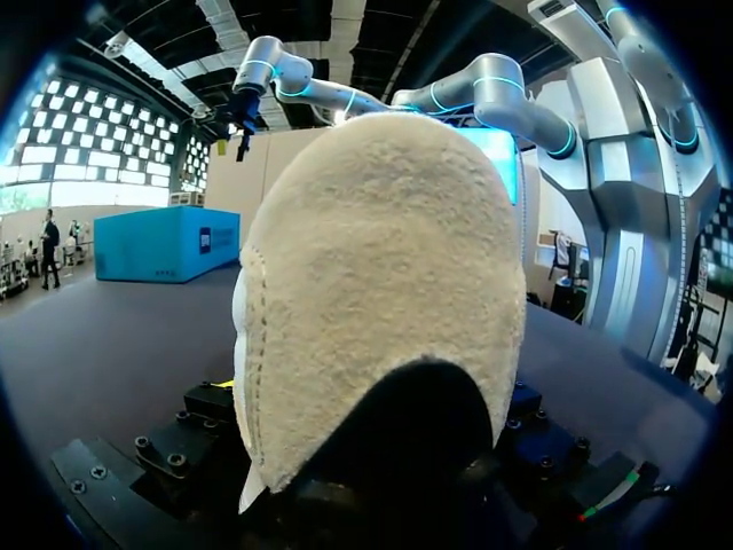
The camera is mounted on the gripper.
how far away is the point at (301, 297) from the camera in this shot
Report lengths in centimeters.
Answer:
4.2 centimeters
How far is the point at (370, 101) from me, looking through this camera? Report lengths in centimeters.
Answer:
60.8 centimeters
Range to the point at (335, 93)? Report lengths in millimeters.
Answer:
568 millimeters
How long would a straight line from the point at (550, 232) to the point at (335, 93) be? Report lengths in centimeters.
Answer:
291.7 centimeters
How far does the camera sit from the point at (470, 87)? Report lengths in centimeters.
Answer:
39.4 centimeters
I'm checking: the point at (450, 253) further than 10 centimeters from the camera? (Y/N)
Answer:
N
